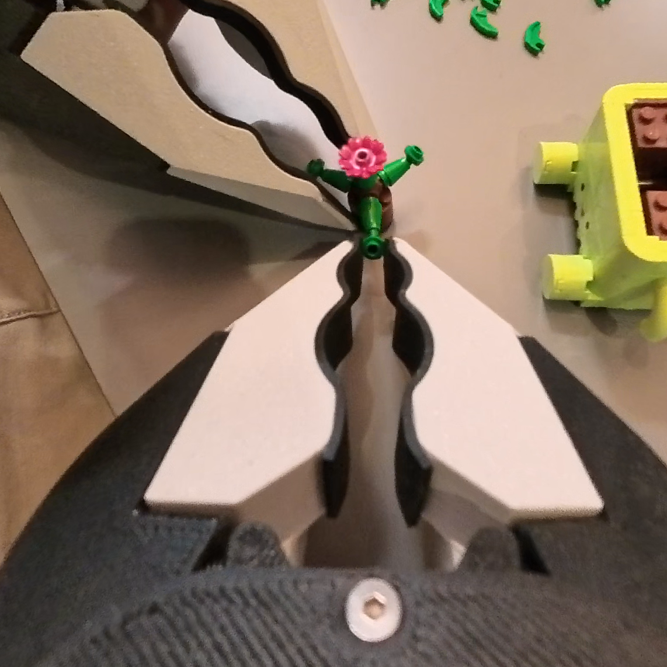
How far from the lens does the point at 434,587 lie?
0.178ft

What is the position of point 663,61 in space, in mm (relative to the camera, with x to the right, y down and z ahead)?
(153, -126, 190)

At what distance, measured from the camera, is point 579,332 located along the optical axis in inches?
6.29

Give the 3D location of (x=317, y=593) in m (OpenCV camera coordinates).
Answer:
(-0.001, 0.028, 0.055)

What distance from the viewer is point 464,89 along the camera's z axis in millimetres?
190

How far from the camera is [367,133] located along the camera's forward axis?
0.149 meters

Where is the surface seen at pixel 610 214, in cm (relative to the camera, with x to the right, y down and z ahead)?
(8.5, -3.7, 13.3)

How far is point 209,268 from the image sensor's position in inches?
6.81

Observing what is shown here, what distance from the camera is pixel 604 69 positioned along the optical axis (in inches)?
7.48

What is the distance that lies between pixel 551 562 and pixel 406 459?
24mm

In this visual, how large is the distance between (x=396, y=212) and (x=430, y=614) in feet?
0.479

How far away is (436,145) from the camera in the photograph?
0.183 meters

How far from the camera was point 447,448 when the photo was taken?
7.3 centimetres

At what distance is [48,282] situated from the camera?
0.573 ft
